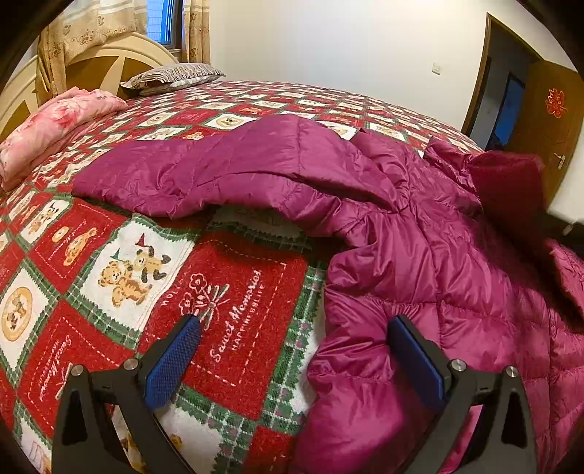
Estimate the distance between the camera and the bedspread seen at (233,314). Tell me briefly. The depth is 11 cm.
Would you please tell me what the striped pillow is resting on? On the bed, by the headboard.
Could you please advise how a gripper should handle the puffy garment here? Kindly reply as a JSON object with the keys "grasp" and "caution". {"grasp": "pinch a fold of the fabric and lift slowly", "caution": "avoid catching the cover beneath it or tearing the thin shell"}
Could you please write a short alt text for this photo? A burgundy puffer jacket lies spread out on a bed with a teddy bear patchwork quilt.
